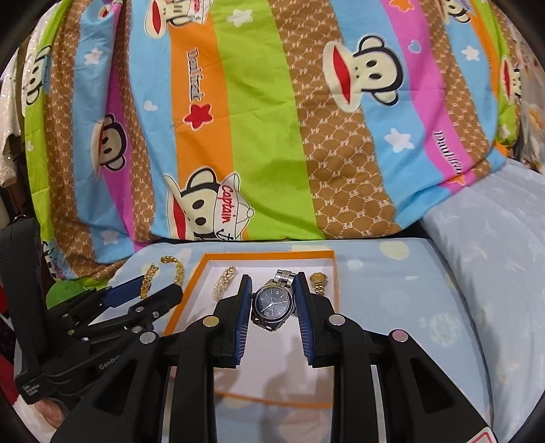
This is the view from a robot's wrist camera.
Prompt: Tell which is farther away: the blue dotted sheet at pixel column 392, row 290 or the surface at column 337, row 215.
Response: The more distant is the surface at column 337, row 215.

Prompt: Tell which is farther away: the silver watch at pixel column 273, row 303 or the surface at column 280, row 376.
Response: The more distant is the surface at column 280, row 376.

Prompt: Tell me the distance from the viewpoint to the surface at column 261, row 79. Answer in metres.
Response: Maybe 0.380m.

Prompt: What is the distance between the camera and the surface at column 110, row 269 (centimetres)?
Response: Approximately 50.1cm.

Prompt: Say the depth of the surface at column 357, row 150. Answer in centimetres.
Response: Roughly 36.6cm from the viewpoint.

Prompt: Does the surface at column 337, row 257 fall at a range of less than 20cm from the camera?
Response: nope

